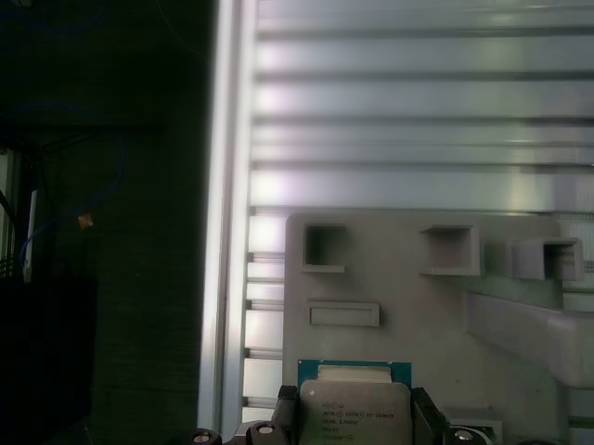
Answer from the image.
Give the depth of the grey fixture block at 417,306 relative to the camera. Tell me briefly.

About 28.9 cm.

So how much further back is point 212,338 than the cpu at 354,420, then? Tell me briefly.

18.8 cm.

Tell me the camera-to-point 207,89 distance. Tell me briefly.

Estimated at 117.4 cm.

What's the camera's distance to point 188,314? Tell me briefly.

111.4 cm, roughly.

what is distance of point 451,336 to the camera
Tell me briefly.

28.5 cm, roughly.

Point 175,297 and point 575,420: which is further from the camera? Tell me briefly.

point 175,297

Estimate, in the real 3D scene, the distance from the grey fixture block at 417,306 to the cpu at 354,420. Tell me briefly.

~18.8 cm

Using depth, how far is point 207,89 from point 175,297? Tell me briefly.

Estimated: 66.5 cm.

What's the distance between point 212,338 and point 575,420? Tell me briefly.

About 29.1 cm apart.

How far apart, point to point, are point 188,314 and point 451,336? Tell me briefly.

Close to 96.1 cm.

